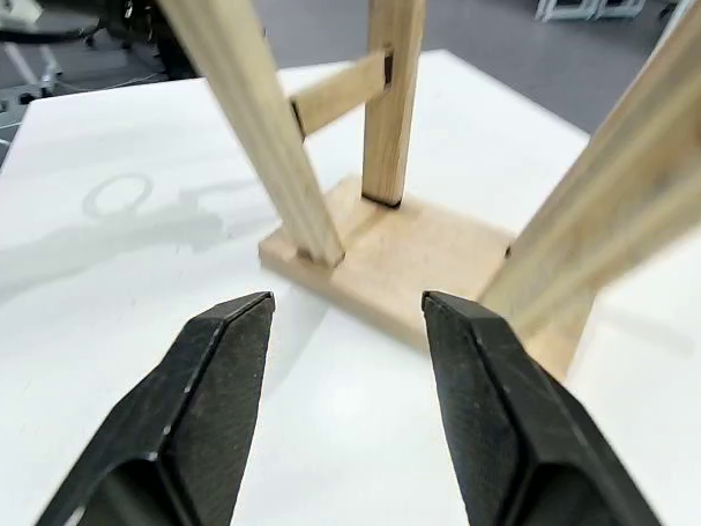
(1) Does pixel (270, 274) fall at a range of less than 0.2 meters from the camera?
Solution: no
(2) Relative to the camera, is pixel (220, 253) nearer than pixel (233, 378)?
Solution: no
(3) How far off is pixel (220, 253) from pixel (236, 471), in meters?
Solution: 0.27 meters
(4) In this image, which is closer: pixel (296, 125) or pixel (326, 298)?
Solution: pixel (296, 125)
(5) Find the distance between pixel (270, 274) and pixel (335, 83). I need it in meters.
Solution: 0.16 meters
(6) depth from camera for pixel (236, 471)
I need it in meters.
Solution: 0.07 meters
